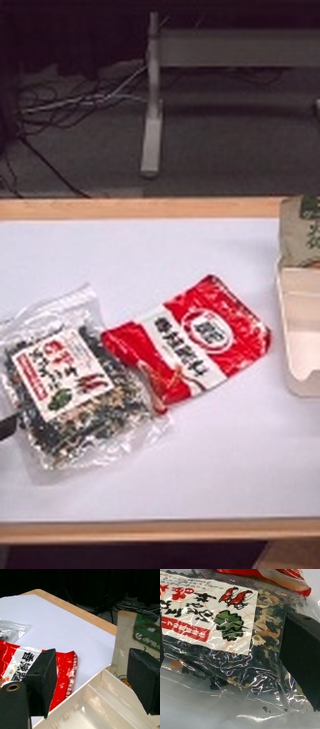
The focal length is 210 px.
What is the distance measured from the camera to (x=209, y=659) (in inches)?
6.33

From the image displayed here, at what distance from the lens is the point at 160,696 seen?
0.504ft

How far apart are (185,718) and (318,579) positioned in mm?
284

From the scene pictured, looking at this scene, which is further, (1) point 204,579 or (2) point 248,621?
(1) point 204,579

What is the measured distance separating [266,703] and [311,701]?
0.072m

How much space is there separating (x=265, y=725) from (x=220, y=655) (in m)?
0.061

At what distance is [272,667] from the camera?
17.4cm

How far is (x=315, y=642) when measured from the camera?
88 millimetres

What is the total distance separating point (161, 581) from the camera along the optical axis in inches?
8.59

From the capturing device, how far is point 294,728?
16.6cm

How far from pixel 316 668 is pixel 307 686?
1.0cm

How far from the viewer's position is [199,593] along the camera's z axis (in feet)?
0.687

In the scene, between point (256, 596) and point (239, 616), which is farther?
point (256, 596)

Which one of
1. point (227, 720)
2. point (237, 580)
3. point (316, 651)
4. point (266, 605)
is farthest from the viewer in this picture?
point (237, 580)

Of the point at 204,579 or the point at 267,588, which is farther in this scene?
the point at 267,588

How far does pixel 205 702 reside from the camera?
159mm

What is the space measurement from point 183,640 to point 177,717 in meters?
0.059

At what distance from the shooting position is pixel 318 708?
0.293 feet

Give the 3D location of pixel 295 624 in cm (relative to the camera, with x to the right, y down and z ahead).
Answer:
(2.5, -1.1, 10.0)

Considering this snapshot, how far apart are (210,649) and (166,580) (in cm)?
11.3

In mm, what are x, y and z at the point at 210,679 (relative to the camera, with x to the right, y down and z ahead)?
(-22, 23, 155)

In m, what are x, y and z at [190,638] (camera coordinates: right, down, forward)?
(-0.041, -0.009, 0.169)

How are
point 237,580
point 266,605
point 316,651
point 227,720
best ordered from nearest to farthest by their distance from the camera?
point 316,651 < point 227,720 < point 266,605 < point 237,580
